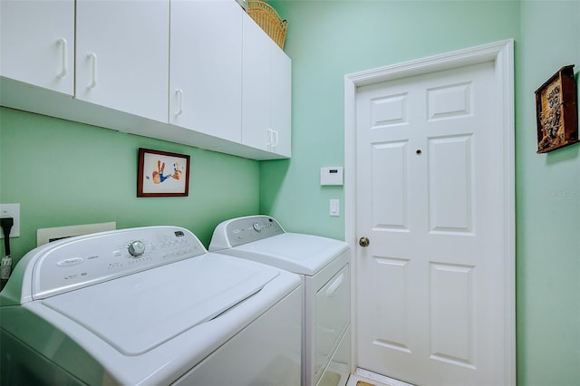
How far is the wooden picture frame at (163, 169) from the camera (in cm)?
133.4
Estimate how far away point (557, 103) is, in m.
0.985
